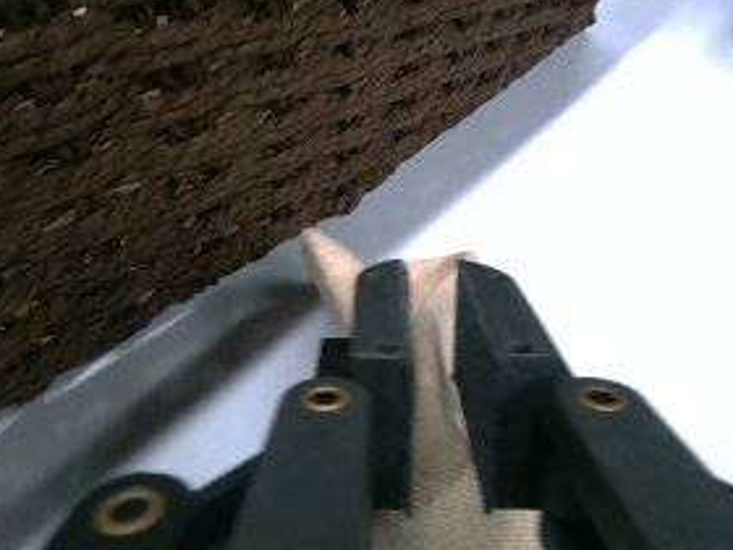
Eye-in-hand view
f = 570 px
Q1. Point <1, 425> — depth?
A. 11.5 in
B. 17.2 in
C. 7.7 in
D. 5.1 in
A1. D. 5.1 in

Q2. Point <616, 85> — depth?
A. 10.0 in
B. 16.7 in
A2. A. 10.0 in

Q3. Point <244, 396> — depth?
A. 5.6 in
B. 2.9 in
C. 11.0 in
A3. A. 5.6 in

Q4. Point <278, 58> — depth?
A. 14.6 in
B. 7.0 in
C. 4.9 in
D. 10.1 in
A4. C. 4.9 in

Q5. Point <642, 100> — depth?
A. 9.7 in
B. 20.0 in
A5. A. 9.7 in

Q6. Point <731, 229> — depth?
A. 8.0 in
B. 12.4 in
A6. A. 8.0 in

